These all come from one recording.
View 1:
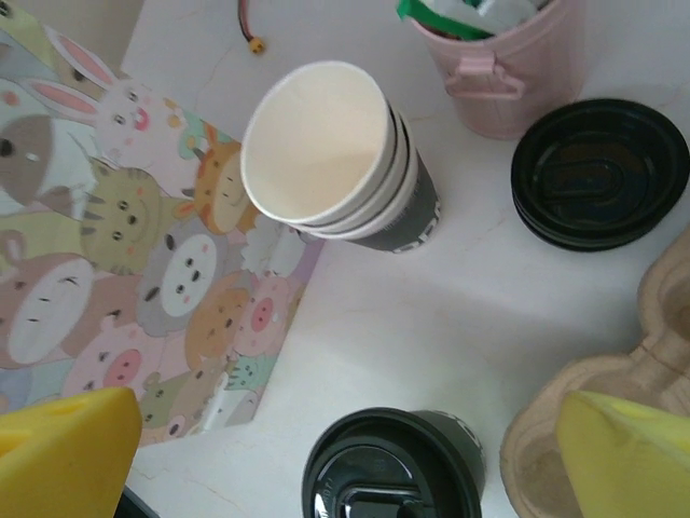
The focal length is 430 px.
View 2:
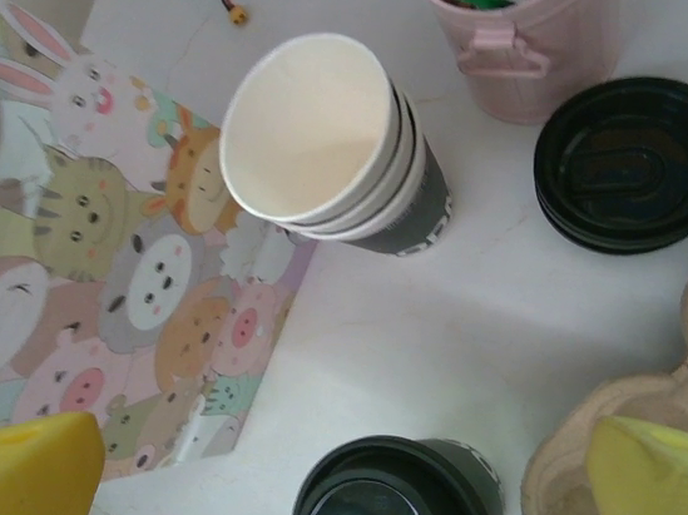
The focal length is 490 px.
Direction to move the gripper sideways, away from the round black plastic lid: left.
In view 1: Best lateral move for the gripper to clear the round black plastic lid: left.
